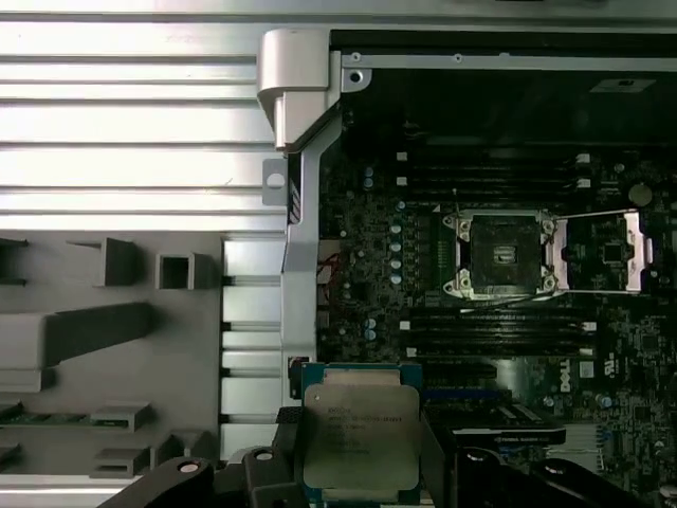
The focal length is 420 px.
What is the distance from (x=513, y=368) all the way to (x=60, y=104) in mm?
459

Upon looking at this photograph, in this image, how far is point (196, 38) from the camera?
0.376m

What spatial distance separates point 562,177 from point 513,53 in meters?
0.179

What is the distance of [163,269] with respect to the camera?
329mm

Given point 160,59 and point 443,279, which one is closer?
point 443,279

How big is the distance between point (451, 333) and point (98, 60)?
393mm

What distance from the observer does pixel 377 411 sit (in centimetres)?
15.2

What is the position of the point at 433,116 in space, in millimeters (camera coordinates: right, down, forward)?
(66, -97, 286)

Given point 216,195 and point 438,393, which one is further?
point 216,195

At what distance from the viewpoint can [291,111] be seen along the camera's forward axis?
0.205 metres

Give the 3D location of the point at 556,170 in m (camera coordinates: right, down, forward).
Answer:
(0.184, -0.073, 0.348)

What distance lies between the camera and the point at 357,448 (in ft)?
0.498

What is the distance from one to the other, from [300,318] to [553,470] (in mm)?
120

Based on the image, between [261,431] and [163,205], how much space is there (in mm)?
216

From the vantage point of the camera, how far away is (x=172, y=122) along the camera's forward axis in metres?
0.375

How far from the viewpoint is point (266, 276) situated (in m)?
0.369

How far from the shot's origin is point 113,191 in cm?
37.2

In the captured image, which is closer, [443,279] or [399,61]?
[399,61]

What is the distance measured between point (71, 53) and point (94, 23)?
0.034 m

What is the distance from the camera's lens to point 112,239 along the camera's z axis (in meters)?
0.335

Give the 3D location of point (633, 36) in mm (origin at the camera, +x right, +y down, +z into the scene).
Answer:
(145, -108, 202)

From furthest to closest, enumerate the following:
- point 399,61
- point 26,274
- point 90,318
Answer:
point 26,274 > point 90,318 > point 399,61

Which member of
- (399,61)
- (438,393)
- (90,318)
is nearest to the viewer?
(399,61)
